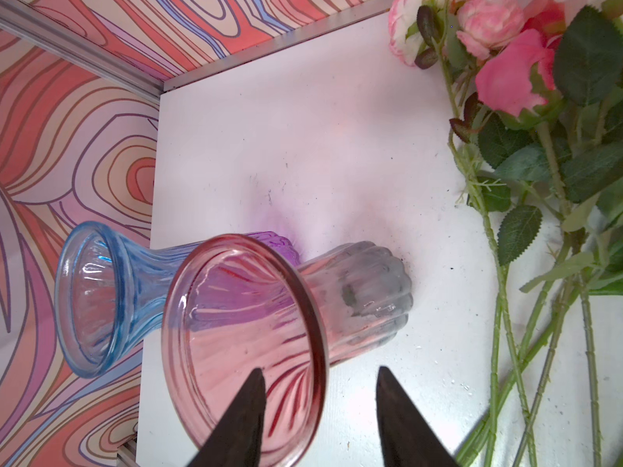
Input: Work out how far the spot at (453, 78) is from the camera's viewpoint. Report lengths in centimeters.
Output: Depth: 24.9 centimeters.
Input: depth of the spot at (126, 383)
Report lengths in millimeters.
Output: Somewhere near 574 millimeters.
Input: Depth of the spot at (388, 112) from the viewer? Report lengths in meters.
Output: About 0.305 meters.
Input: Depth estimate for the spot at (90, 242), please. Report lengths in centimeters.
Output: Approximately 20.4 centimeters.
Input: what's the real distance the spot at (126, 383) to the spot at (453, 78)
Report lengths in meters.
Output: It comes to 0.771 meters.
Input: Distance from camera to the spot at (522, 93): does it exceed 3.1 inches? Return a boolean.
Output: True
